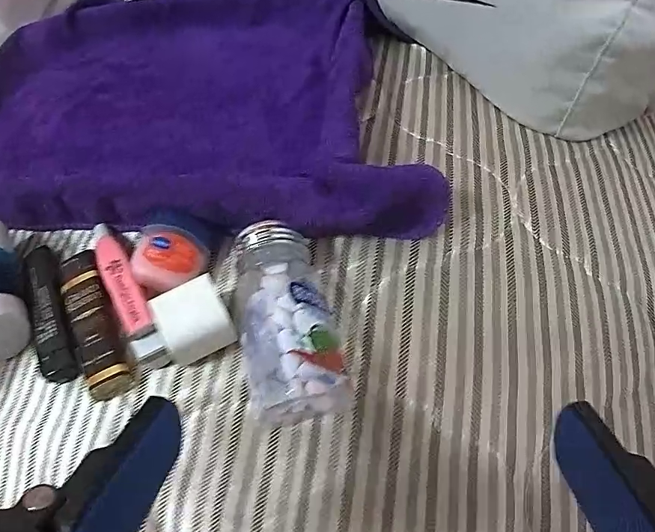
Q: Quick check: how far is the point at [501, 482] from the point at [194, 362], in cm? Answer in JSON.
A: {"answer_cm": 13.8}
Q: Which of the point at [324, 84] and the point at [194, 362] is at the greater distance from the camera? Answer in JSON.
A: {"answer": "point at [324, 84]"}
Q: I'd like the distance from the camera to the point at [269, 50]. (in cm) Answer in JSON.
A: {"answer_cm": 30.0}
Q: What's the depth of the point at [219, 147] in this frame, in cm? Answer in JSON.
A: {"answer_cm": 25.4}
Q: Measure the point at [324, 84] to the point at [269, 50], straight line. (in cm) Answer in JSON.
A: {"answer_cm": 5.8}
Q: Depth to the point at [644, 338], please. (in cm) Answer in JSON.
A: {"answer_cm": 18.4}
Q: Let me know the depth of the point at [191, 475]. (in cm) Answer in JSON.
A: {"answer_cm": 16.5}
